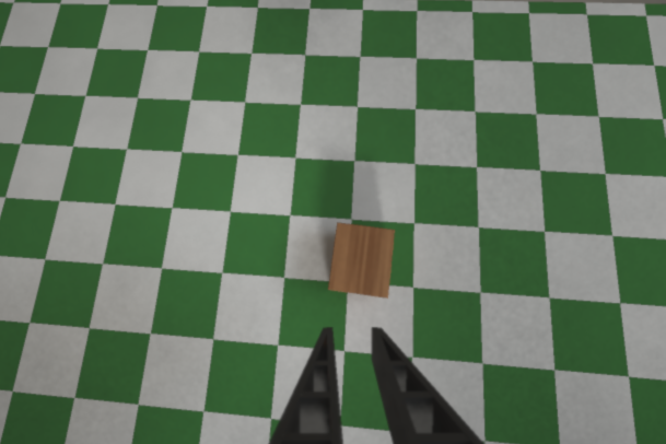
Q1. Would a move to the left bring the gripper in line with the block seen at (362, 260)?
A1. no

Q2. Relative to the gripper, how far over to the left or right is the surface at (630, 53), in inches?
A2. With respect to the gripper tips, the lateral displacement of the surface at (630, 53) is 8 inches right.

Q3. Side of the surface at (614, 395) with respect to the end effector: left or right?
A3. To line up with the surface at (614, 395), the gripper must shift right.

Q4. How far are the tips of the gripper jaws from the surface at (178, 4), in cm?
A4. The separation between the fingertips and the surface at (178, 4) measures 29 centimeters.

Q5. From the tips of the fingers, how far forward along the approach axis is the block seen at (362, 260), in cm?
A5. For the fingertips to be even with the block seen at (362, 260), the arm must advance 9 centimeters.

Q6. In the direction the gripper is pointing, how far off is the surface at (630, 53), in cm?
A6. Projected onto the approach axis, the distance from the fingertips to the surface at (630, 53) comes to 17 centimeters.

